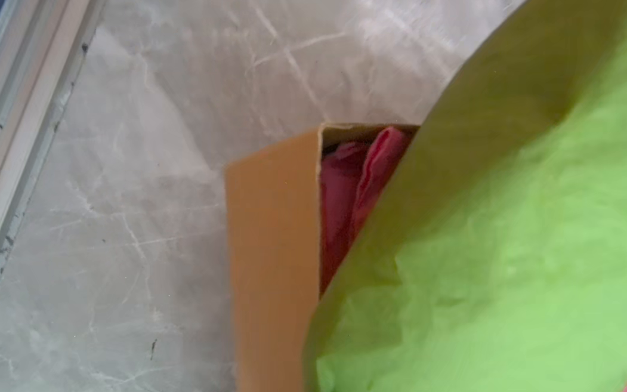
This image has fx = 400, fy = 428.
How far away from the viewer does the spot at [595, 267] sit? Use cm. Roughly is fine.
8 cm
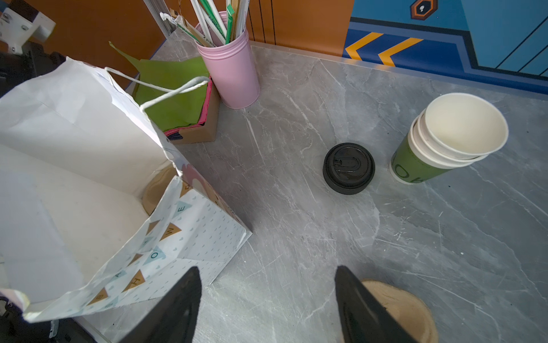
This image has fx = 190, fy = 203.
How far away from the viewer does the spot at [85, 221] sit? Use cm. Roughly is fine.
22 cm
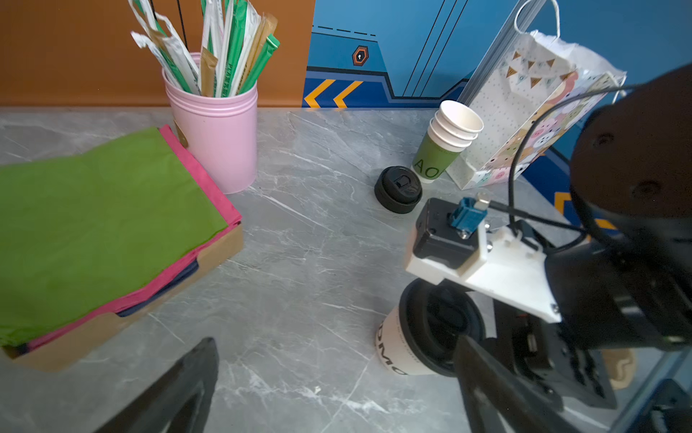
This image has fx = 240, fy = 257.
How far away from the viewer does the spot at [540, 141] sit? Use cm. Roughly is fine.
51 cm
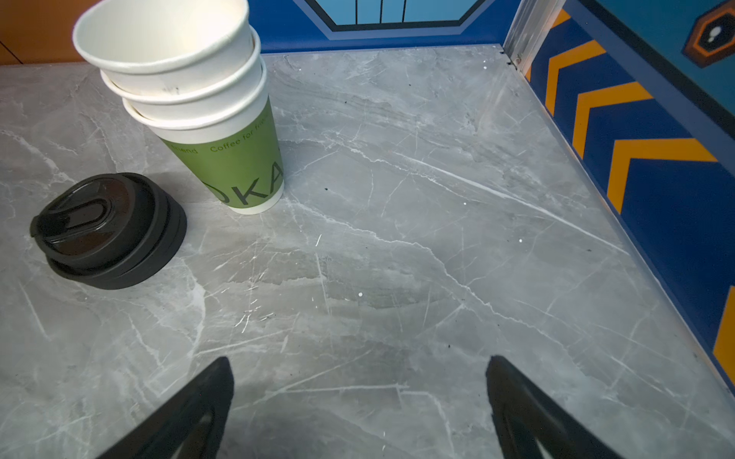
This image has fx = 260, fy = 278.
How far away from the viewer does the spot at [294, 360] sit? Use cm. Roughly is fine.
19 cm
